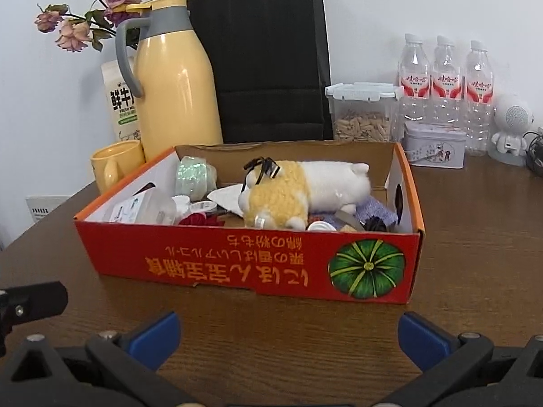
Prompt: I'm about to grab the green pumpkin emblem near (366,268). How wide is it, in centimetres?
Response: 5.8 cm or so.

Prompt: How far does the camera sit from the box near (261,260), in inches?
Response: 10.2 in.

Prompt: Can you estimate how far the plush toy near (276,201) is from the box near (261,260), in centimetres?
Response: I get 4.8 cm.

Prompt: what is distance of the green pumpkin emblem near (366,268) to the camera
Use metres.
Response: That's 0.245 m.

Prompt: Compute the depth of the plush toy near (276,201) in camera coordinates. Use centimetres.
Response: Depth: 26.4 cm.

